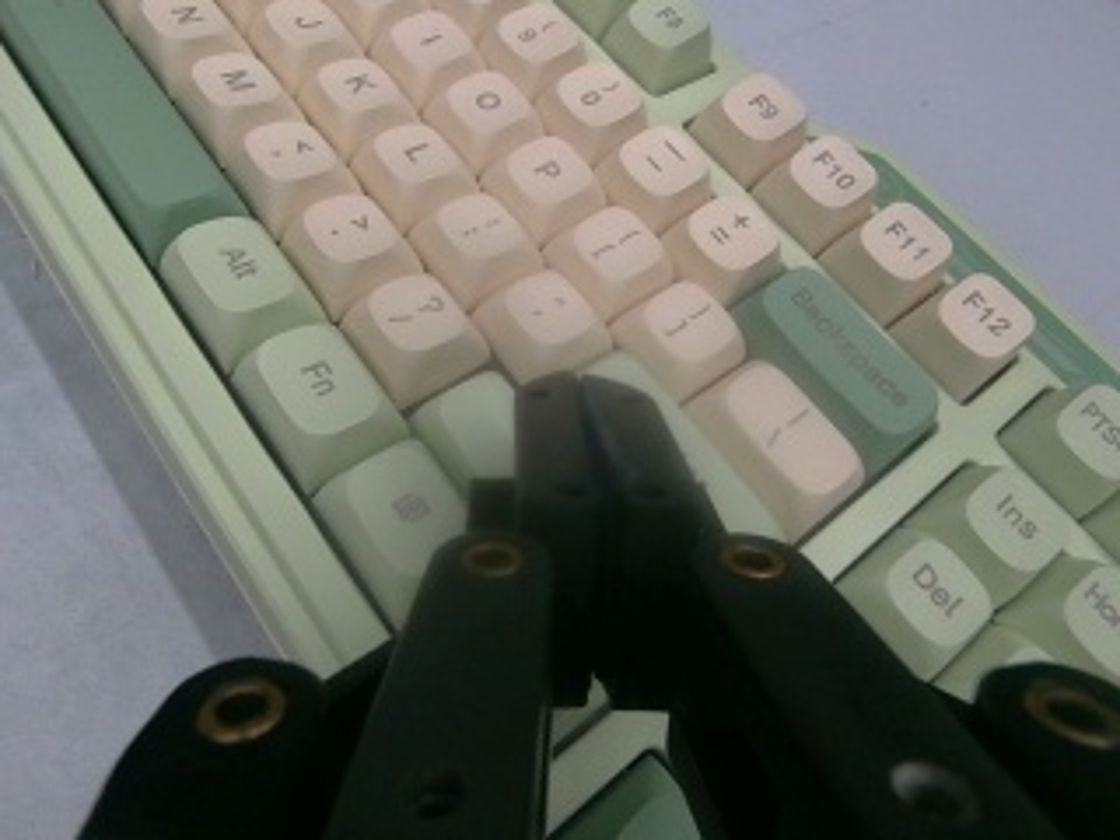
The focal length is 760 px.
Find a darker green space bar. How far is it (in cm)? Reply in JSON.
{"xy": [166, 187], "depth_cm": 11.9}
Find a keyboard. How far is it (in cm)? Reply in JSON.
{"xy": [379, 204], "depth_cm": 13.1}
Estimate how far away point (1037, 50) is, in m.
0.267
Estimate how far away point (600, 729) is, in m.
0.097
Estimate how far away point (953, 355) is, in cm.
13.1
